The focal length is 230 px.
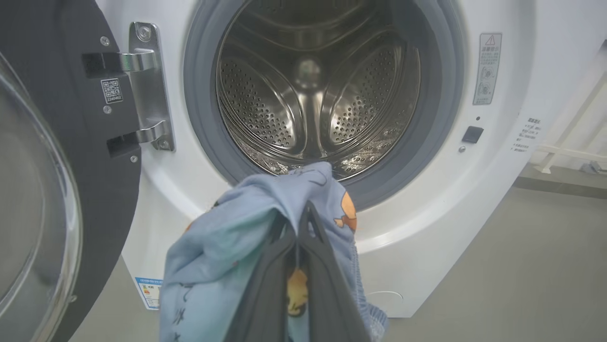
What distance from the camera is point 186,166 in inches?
11.37

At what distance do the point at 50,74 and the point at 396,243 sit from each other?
39.5 cm

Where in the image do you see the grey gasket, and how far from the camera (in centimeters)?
(204, 119), 25.7 centimeters

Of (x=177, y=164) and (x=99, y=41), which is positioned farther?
(x=177, y=164)

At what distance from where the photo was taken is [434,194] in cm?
31.0

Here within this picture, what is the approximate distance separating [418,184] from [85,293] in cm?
37.0

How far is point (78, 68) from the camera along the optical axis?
15.5 centimetres

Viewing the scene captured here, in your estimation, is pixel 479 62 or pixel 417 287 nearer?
pixel 479 62

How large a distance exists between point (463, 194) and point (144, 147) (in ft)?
1.274

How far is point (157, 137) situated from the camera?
0.235 meters

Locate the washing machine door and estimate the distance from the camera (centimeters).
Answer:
(71,156), 16.2 centimeters

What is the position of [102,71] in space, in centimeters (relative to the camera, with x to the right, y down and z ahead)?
(-15.7, -7.4, 17.8)

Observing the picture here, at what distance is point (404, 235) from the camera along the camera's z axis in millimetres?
333

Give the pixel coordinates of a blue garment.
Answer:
[223, 257]

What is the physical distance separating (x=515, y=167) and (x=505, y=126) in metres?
0.060

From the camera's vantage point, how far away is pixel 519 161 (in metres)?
0.262

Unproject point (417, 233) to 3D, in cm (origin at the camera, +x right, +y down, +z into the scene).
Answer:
(16.2, 9.7, 32.8)

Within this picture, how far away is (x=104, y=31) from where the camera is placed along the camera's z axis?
0.555 ft

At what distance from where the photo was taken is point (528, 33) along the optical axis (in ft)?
0.622

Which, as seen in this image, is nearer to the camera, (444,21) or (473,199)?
(444,21)

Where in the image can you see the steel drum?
(313, 95)
